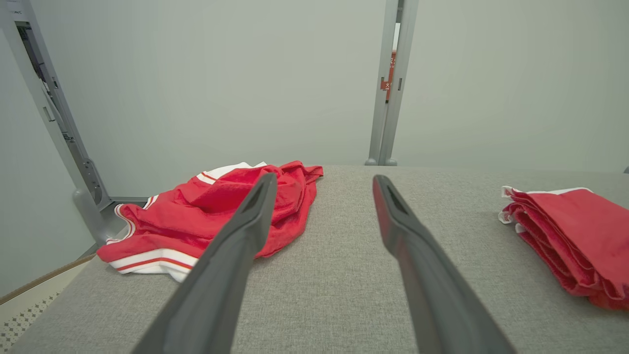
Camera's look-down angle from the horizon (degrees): 31
